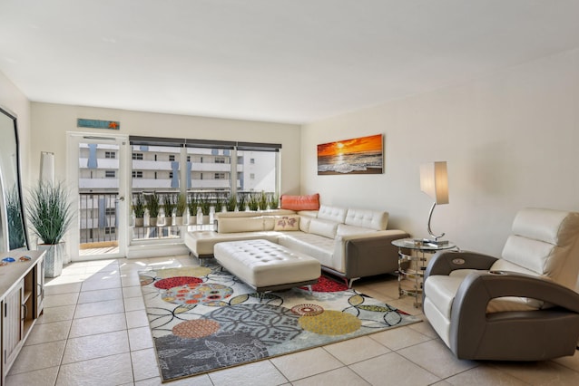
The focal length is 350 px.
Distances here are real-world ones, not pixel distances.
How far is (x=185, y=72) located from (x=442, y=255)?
10.6ft

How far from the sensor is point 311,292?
4.12 m

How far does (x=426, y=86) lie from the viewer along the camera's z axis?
4.35 meters

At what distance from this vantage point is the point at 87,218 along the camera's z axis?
5.88m

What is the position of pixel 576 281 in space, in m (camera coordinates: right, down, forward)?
(2.36, 0.73, 2.89)

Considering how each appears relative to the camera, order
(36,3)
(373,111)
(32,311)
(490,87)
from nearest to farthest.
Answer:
(36,3), (32,311), (490,87), (373,111)

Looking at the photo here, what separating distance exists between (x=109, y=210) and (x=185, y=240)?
1.40 metres

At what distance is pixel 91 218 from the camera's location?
592 cm

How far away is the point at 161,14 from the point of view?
2.52 metres

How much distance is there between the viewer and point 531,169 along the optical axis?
3439 mm

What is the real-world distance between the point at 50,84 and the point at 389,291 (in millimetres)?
4888

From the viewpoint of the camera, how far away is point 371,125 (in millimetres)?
5510

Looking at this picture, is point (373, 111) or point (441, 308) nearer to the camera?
point (441, 308)

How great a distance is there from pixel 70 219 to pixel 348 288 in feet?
13.6

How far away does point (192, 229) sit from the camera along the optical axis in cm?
671

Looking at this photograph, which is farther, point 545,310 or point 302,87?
point 302,87

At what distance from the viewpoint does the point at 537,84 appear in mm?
3381

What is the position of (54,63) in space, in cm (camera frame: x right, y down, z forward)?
(-241, -133, 362)

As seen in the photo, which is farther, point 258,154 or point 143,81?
point 258,154

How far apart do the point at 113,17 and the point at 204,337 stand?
259cm

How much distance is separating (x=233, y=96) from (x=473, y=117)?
10.0 ft

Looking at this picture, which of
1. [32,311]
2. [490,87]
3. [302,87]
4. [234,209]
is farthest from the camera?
[234,209]

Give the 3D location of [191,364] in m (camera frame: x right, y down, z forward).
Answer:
(-0.69, 1.22, 2.50)
